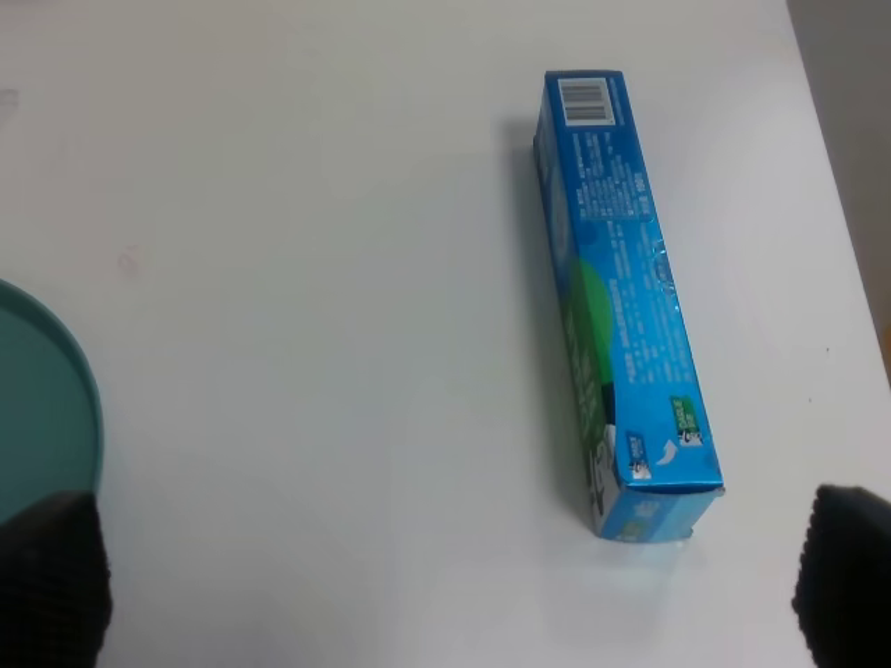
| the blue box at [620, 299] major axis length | 0.243 m. |
